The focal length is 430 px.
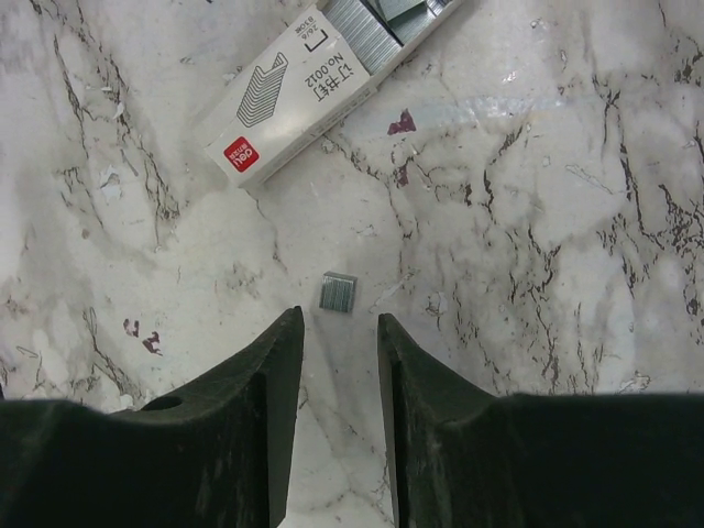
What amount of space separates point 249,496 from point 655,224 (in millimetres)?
135

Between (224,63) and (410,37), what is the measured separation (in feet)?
0.225

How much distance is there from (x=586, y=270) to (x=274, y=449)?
0.358 ft

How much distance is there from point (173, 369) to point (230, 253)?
0.059 m

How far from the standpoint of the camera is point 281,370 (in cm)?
10.4

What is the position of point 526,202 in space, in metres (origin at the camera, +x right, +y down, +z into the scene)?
(0.055, -0.021, 0.138)

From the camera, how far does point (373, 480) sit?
0.170 metres

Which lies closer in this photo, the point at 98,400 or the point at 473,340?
the point at 473,340

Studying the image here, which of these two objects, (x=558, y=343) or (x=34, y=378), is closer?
(x=558, y=343)

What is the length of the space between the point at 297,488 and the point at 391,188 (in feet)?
0.423

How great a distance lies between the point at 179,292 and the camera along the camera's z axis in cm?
17.6

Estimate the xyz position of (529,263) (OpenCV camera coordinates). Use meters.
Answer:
(0.057, -0.001, 0.142)

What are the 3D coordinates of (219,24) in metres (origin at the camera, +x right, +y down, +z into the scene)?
(-0.049, -0.086, 0.152)

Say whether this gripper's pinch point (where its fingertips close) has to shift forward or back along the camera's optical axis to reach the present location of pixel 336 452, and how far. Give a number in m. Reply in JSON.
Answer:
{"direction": "forward", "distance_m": 0.023}

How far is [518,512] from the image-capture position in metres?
0.029

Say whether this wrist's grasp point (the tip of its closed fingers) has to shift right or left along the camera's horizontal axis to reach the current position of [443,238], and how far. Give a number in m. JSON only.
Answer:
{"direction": "right", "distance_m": 0.036}

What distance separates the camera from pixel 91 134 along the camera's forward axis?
17.3cm

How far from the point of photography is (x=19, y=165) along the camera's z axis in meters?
0.185

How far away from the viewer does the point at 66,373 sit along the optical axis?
7.84 inches

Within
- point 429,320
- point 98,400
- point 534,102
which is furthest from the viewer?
point 98,400

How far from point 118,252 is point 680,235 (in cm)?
20.5

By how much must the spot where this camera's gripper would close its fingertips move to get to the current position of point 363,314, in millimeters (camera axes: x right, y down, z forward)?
(9, -2, 9)

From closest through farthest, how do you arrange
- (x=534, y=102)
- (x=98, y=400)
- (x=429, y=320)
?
(x=534, y=102) < (x=429, y=320) < (x=98, y=400)

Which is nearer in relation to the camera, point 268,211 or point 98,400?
point 268,211

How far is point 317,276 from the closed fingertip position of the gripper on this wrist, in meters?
0.021

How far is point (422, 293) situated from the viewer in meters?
0.152

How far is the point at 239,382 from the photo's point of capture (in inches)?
3.43
